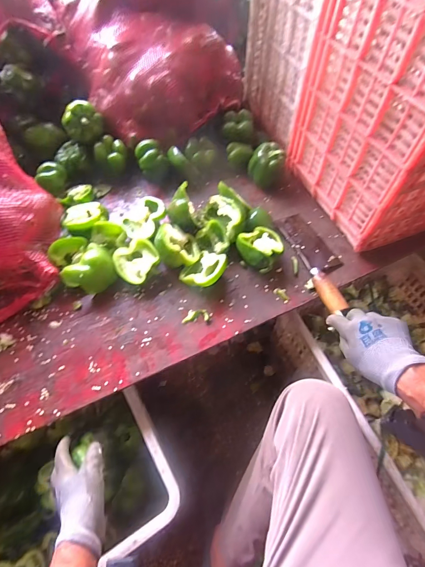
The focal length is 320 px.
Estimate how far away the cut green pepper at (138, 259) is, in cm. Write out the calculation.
Edges: (117, 273), (156, 250)
Physical size ≈ 8.3 cm
Size in the image = √((156 − 117)² + (273 − 250)²) = 45 px
Distance from the camera = focal length × physical size ÷ size in the image = 320 × 8.3 ÷ 45 = 59.0 cm
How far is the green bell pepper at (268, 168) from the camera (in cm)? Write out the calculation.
Edges: (266, 141), (266, 189)
Physical size ≈ 10.5 cm
Size in the image = 189 − 141 = 48 px
Distance from the camera = focal length × physical size ÷ size in the image = 320 × 10.5 ÷ 48 = 70.0 cm
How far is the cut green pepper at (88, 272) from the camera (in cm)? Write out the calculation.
Edges: (67, 286), (106, 249)
Physical size ≈ 9.6 cm
Size in the image = √((106 − 67)² + (286 − 249)²) = 54 px
Distance from the camera = focal length × physical size ÷ size in the image = 320 × 9.6 ÷ 54 = 56.9 cm
